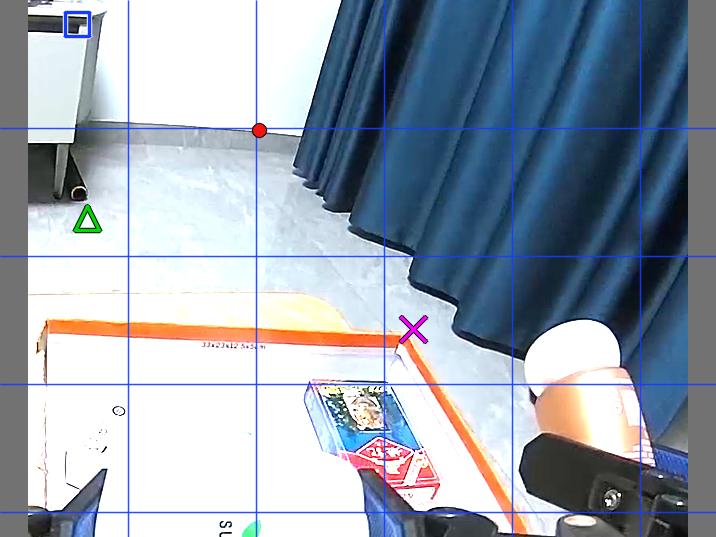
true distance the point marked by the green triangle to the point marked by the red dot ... 0.74m
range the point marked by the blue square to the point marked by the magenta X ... 0.97m
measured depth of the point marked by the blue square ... 1.11m
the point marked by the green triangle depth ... 1.26m
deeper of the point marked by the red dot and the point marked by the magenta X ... the point marked by the red dot
